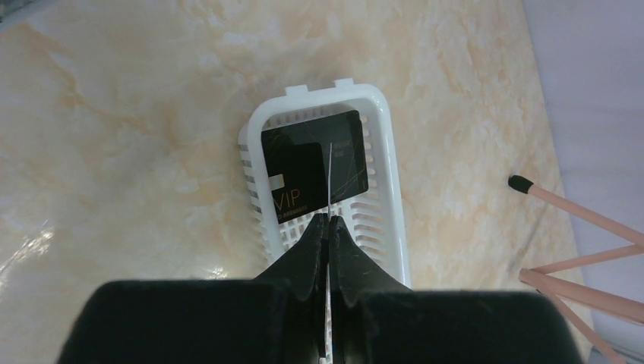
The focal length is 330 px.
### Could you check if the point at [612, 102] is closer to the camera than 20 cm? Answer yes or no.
No.

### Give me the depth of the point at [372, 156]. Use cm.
24 cm.

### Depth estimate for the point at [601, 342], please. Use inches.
14 in.

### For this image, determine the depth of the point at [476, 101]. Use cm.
37 cm.

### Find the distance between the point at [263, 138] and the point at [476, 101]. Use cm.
28 cm.

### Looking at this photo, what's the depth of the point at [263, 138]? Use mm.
191 mm.

